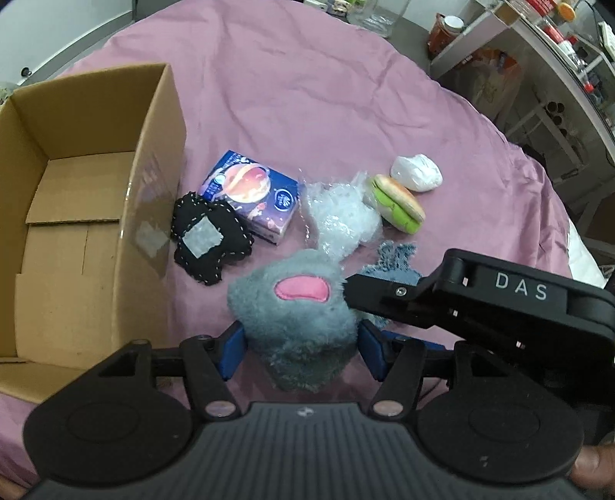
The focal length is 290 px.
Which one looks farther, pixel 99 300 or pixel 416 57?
pixel 416 57

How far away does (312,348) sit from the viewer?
0.126 m

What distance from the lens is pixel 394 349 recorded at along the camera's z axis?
99 mm

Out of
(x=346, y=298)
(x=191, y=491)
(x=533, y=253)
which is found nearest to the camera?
(x=191, y=491)

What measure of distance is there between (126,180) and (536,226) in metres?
0.507

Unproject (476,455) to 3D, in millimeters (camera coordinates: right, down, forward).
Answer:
(34, 39, 39)

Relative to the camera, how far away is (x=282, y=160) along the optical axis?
0.820ft

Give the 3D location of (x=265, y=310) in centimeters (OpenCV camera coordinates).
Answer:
(-1.8, 2.4, 12.9)

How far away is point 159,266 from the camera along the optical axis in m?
0.157

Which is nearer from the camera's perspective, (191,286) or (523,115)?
(191,286)

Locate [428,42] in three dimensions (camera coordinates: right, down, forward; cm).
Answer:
(33.1, -57.8, 55.4)

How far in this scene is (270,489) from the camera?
3.7 centimetres

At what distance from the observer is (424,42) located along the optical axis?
1.901ft

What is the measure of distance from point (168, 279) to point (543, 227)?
1.751 feet

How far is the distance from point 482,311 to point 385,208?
0.143 m

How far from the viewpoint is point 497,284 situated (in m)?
0.081

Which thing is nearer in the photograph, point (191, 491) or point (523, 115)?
point (191, 491)

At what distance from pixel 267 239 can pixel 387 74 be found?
1.083 ft

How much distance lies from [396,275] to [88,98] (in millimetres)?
271

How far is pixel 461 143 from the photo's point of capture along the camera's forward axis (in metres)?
0.343

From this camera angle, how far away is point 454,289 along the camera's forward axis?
91 millimetres

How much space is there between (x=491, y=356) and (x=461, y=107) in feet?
1.547

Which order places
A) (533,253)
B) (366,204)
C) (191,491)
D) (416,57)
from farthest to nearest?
(416,57), (533,253), (366,204), (191,491)
